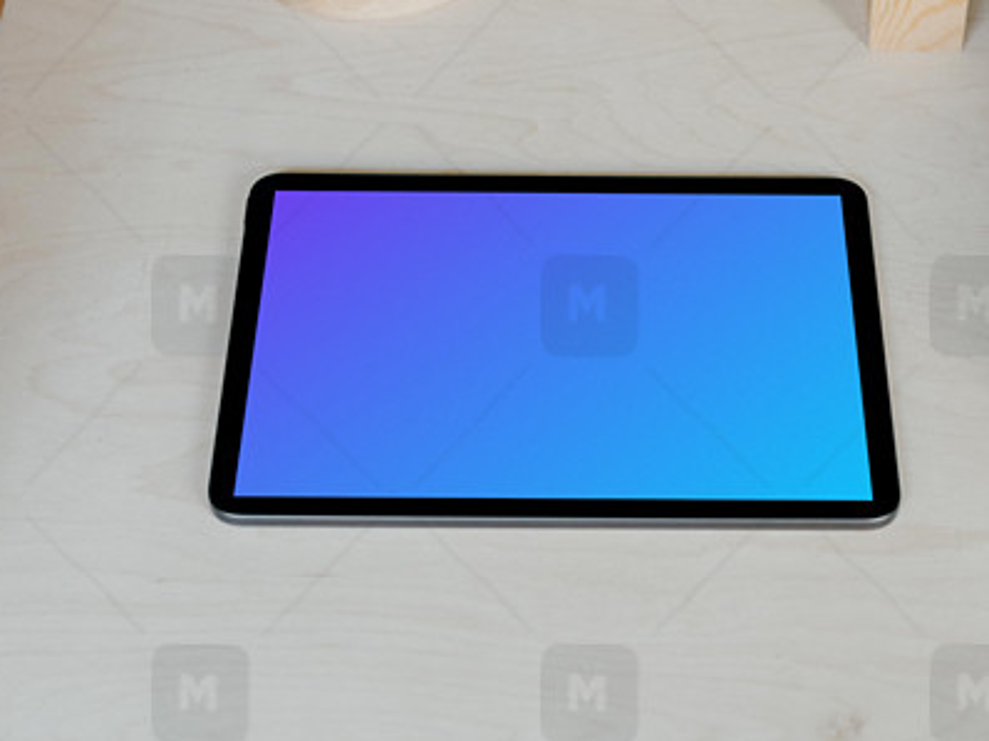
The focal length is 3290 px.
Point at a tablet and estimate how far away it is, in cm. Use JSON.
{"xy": [556, 353], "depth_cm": 122.7}
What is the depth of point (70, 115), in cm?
131.4
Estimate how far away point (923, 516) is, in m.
1.182
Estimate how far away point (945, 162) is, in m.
1.290
